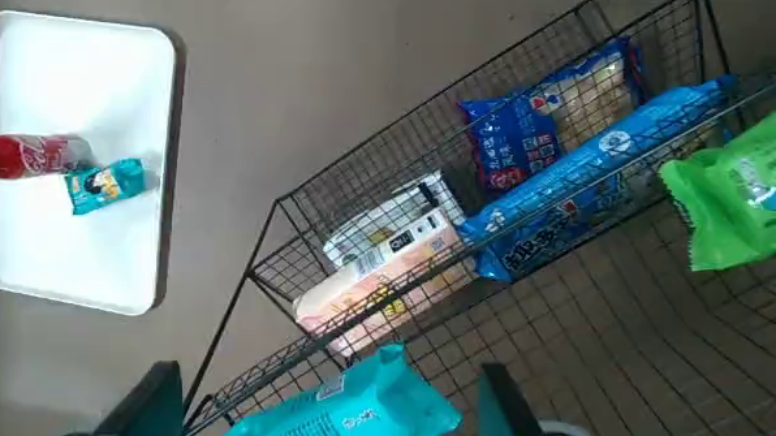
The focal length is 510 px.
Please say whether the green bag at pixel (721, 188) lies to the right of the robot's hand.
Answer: Yes.
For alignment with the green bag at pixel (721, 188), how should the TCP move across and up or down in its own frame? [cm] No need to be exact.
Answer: It's 16 cm right and 5 cm up in the gripper's frame.
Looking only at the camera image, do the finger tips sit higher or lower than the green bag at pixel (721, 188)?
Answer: In the camera image, the finger tips appear lower than the green bag at pixel (721, 188).
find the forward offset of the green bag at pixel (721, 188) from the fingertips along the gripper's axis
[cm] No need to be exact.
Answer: That'd be 6 cm.
